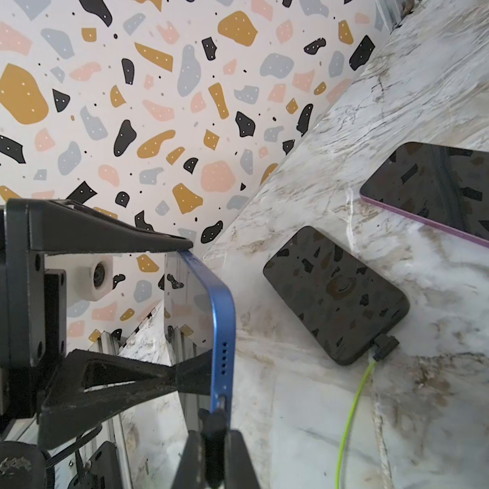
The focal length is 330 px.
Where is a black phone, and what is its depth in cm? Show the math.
Location: (335, 296)
Edges: (300, 320), (362, 263)
Apparent span = √((362 - 300)² + (320 - 263)²) = 84 px
True span ≈ 7.1 cm
Depth = focal length × true span / apparent span = 330 × 7.1 / 84 = 27.9 cm
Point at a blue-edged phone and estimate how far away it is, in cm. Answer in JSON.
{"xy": [222, 337], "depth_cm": 9.8}
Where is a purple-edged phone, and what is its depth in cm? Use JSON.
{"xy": [471, 196], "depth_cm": 25.1}
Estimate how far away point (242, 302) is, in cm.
37.0
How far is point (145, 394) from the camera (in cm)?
17.5
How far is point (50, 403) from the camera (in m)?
0.155
